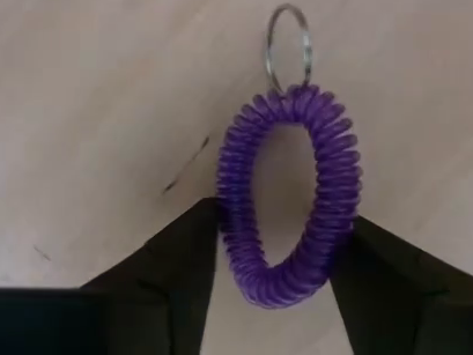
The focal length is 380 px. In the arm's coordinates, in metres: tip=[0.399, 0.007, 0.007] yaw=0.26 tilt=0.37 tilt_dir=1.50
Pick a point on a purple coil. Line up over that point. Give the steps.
Purple coil: pixel (275, 286)
Spot straight below the gripper: (265, 215)
Gap right in the picture ≈ -0.002 m
Gap up in the picture ≈ -0.013 m
Picture right, in the arm's axes = (cos(yaw), sin(yaw)) = (cos(0.26), sin(0.26)) = (0.966, 0.257)
Picture up, in the arm's axes = (-sin(yaw), cos(yaw)) = (-0.257, 0.966)
Move = gap right · picture right + gap up · picture up = -0.002 · (0.966, 0.257) + (-0.013) · (-0.257, 0.966) = (0.001, -0.013) m
Goal = tip + move = (0.399, 0.007) + (0.001, -0.013) = (0.400, -0.006) m
Distance to move = √(0.001² + (-0.013)²) = 0.013 m
Already lined up (within 0.02 m)? 0.013 < 0.02, so yes
